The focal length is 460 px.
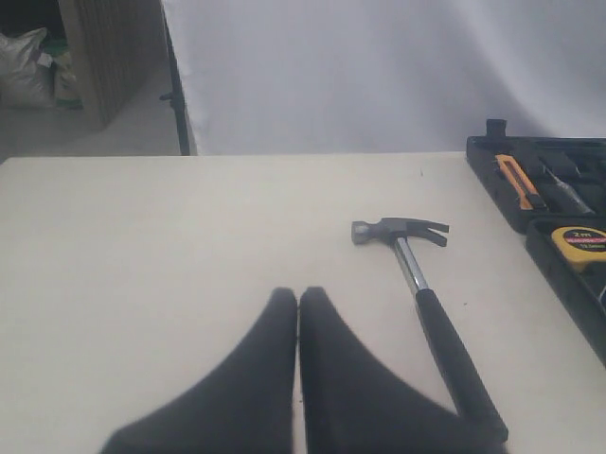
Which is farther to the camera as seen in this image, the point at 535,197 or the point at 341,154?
the point at 341,154

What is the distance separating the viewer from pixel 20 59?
2.27 metres

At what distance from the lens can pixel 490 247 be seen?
1.569 feet

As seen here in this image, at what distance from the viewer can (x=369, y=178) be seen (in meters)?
0.61

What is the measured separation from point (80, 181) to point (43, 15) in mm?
2281

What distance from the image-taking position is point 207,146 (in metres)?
0.84

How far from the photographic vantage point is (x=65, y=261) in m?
0.46

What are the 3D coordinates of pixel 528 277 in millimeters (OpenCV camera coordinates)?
(211, 66, 436)

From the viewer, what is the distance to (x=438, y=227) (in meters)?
0.49

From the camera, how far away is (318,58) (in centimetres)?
74.9

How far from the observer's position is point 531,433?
30.0 cm

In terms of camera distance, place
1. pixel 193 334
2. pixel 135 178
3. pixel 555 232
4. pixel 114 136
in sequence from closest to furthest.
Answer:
pixel 193 334 < pixel 555 232 < pixel 135 178 < pixel 114 136

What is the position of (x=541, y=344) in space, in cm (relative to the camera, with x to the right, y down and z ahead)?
(18.6, 10.8, 36.6)

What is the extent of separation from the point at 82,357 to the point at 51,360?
0.02m

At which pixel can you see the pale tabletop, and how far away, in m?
[170, 245], 0.482 m

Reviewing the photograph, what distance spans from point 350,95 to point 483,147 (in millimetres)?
243

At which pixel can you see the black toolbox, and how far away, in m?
(484, 170), 0.593 m

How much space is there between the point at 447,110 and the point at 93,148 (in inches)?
69.26

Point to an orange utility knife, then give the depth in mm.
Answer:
(519, 180), 538 mm

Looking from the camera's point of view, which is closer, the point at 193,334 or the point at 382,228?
the point at 193,334

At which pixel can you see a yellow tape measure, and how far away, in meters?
(579, 241), 0.430 meters
